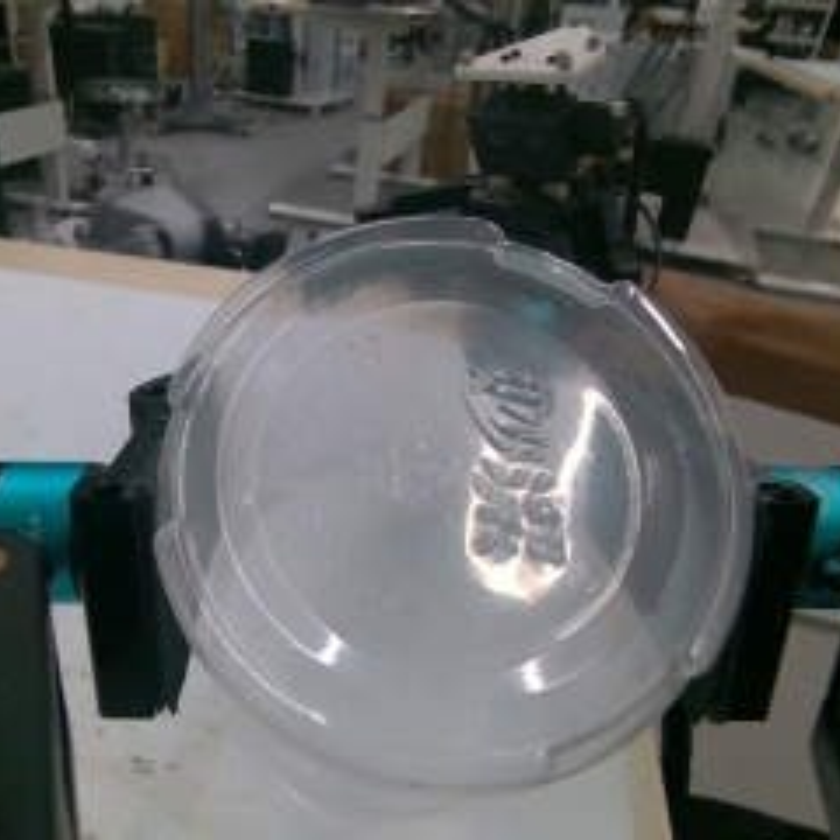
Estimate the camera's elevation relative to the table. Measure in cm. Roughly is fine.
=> The camera is at 23 centimeters.
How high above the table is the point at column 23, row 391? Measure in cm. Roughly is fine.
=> It's 0 centimeters up.
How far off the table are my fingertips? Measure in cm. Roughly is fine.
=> The drop is 17 centimeters.
